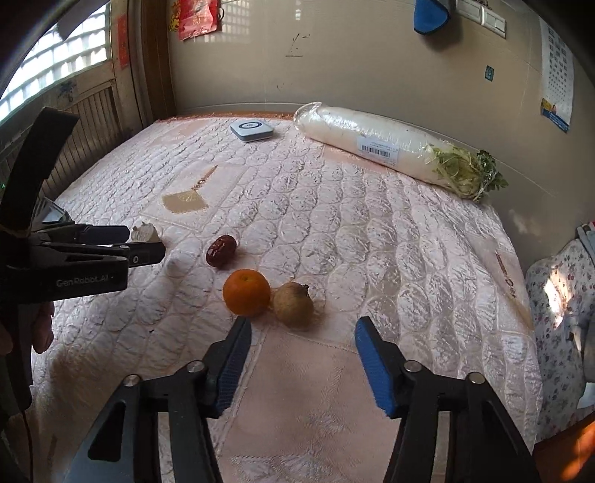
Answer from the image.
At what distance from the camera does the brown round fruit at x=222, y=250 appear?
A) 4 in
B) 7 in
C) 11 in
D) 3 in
B
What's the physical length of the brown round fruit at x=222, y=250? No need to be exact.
1 in.
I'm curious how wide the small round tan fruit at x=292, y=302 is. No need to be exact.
1 in.
